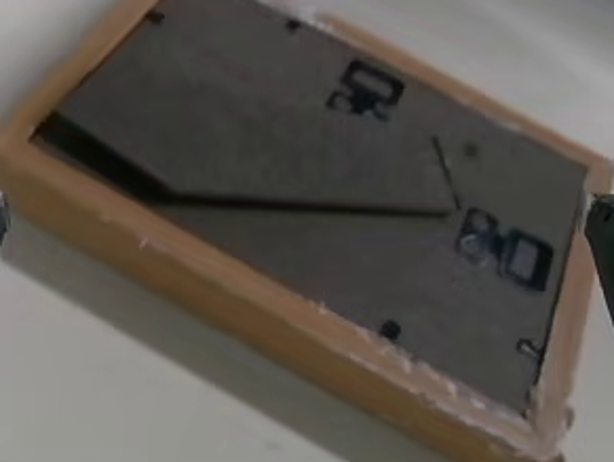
measured distance the surface at (446,239) to the surface at (100,30): 11.4 cm
measured distance the surface at (549,252) to the surface at (555,323): 2.4 cm
measured distance the surface at (596,3) to the surface at (296,17): 17.5 cm
the surface at (555,323) observed depth: 22.7 cm
distance from camera to the surface at (446,239): 23.3 cm
depth order the surface at (296,17) vs the surface at (596,3) - farther: the surface at (596,3)
